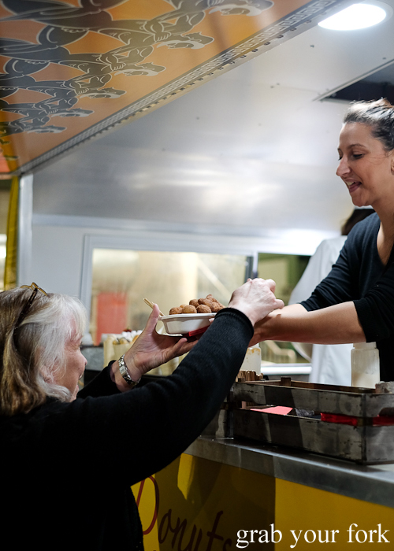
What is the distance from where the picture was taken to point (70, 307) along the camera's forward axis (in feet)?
4.17

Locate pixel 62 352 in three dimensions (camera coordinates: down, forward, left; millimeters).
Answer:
(164, 1216, 287)

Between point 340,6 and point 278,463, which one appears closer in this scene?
point 278,463

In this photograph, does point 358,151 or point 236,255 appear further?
point 236,255

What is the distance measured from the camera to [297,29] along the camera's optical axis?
1.70 metres

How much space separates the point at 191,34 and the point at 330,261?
2539 mm

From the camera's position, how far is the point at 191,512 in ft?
5.11

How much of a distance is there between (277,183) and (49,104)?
282cm

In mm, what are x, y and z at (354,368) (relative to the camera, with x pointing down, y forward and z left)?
(263, 1604, -446)

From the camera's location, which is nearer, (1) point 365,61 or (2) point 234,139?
(1) point 365,61

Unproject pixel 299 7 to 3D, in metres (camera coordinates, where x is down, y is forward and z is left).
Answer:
(-0.73, 1.55, -0.28)

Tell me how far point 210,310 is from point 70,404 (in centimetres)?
66

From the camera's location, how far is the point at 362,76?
3.31 meters

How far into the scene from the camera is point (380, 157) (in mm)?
1700

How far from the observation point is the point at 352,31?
276 cm

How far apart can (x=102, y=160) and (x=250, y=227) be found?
156 cm

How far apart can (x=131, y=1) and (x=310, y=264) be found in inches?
112

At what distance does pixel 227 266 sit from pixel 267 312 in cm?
410

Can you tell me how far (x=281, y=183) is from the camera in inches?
194

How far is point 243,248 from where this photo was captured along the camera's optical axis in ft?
17.5

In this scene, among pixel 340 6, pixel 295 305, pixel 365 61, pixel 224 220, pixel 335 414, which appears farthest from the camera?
pixel 224 220

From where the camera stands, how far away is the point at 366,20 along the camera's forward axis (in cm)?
264

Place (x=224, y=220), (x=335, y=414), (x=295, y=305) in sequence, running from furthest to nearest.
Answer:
(x=224, y=220), (x=295, y=305), (x=335, y=414)
